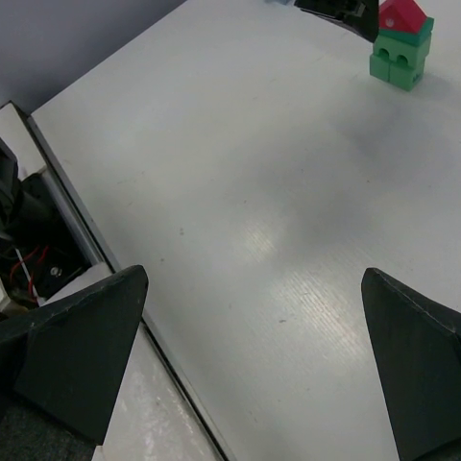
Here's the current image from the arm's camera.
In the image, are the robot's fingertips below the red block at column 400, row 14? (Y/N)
Y.
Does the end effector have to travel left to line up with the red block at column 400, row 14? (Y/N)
N
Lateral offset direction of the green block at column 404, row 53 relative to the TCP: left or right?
From what I can see, right.
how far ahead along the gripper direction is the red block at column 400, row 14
344 mm ahead.
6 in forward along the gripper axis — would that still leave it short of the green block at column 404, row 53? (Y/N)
Y
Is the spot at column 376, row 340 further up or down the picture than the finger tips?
The spot at column 376, row 340 is further down in the picture.
